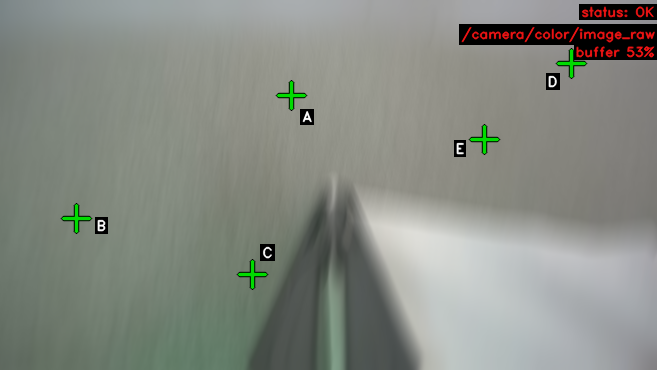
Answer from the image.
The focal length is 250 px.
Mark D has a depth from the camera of 17.8cm.
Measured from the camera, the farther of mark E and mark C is mark E.
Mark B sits 8.4cm from the camera.
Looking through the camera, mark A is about 12.5cm away.
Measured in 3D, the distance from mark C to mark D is 25.7cm.
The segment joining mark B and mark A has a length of 9.9cm.
